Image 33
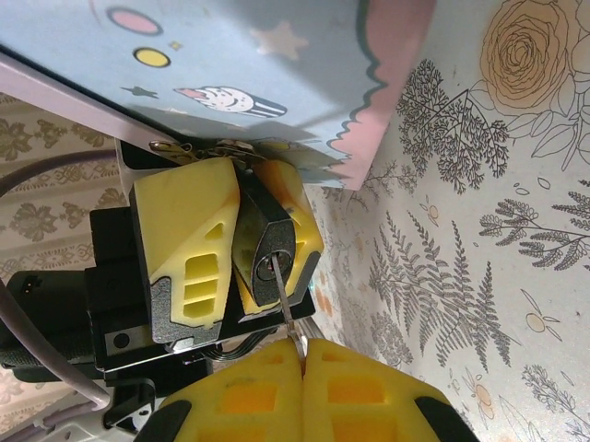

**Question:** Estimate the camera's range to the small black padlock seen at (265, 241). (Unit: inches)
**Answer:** roughly 4.4 inches

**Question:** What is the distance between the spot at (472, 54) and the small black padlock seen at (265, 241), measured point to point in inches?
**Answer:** roughly 4.6 inches

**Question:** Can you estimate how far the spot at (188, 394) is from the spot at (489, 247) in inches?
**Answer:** roughly 5.7 inches

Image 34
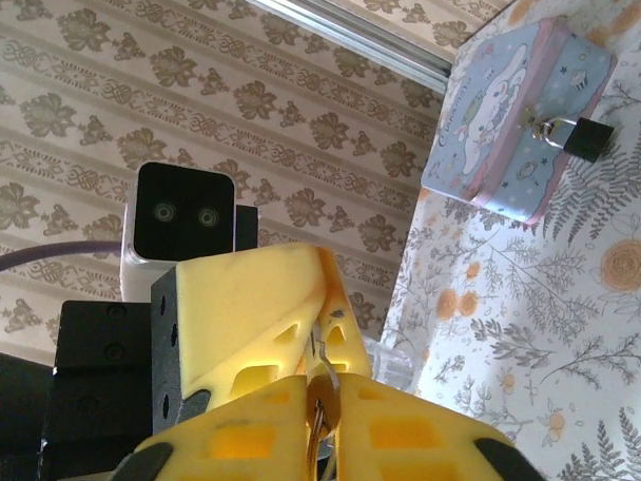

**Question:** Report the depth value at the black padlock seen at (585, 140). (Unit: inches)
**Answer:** roughly 13.8 inches

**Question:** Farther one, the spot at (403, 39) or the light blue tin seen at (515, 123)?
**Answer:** the spot at (403, 39)

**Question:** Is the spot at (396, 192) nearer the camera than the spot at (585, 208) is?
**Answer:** no

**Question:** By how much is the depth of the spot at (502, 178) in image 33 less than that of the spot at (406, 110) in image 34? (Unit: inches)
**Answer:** 24.2 inches

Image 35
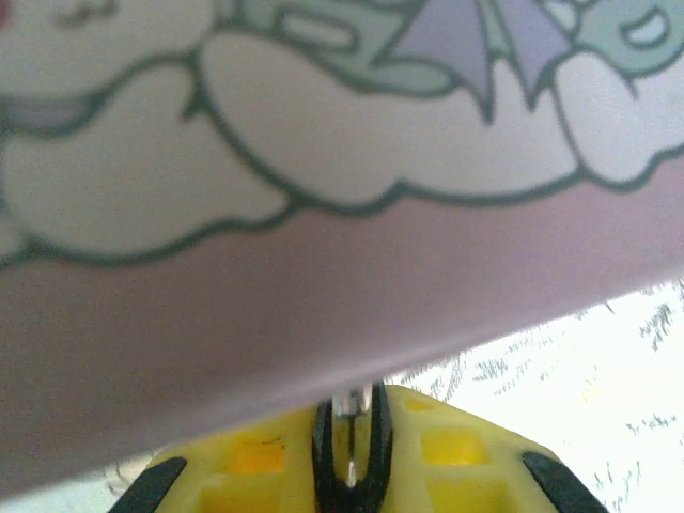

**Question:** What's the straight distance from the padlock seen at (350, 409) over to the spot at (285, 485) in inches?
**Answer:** roughly 0.6 inches

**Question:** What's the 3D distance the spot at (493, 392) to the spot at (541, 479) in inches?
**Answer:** roughly 2.4 inches

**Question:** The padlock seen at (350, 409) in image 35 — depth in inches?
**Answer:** roughly 2.7 inches

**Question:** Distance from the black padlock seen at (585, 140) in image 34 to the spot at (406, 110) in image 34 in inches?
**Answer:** roughly 17.4 inches

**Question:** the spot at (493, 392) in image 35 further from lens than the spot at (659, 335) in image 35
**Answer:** no

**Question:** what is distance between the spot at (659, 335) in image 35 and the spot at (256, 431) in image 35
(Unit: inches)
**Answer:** roughly 5.5 inches

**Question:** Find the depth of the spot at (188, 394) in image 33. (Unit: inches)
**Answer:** roughly 2.6 inches

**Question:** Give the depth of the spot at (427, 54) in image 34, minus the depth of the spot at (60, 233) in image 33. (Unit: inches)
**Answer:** 4.2 inches

